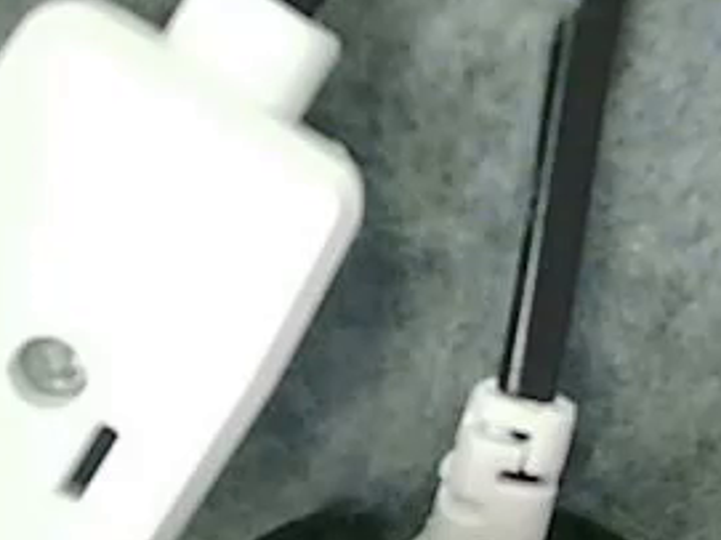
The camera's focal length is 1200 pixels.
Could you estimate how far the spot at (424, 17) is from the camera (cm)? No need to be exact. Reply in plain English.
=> The spot at (424, 17) is at a depth of 10cm.
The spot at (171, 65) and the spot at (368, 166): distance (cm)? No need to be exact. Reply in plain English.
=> The distance from the spot at (171, 65) to the spot at (368, 166) is 2cm.
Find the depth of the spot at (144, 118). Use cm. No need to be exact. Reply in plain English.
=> Relative to the camera, the spot at (144, 118) sits at a depth of 9cm.
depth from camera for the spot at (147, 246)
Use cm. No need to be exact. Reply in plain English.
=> The depth of the spot at (147, 246) is 9cm.
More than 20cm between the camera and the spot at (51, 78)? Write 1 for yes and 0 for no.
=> 0
